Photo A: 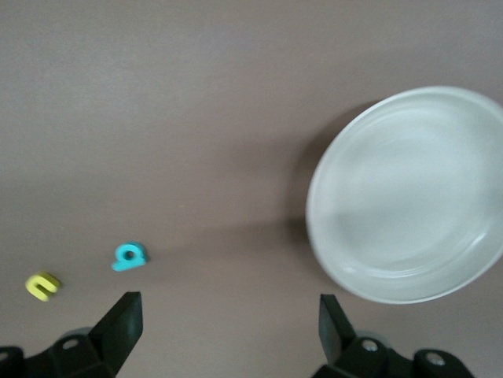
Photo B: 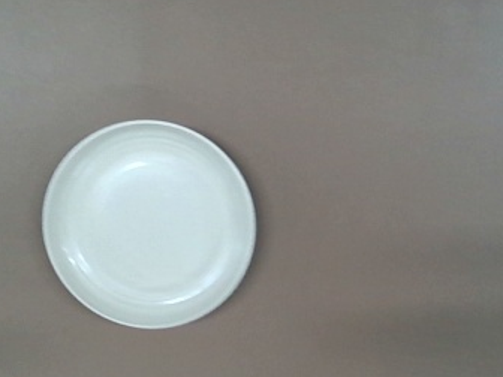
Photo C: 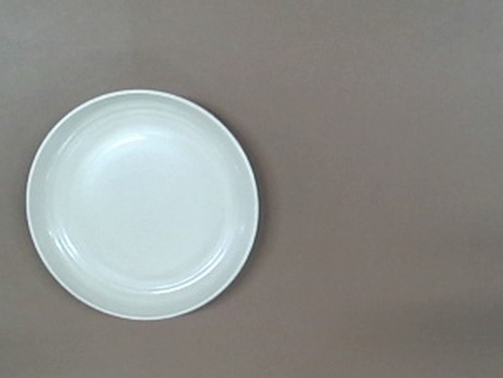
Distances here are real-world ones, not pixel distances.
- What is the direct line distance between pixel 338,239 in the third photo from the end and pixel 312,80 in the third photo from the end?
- 0.146 meters
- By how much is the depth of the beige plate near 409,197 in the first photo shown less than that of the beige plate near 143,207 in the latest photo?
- 0.281 meters
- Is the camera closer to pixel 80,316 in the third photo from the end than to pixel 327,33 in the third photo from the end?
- No
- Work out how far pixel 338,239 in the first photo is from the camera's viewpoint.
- 0.288 meters
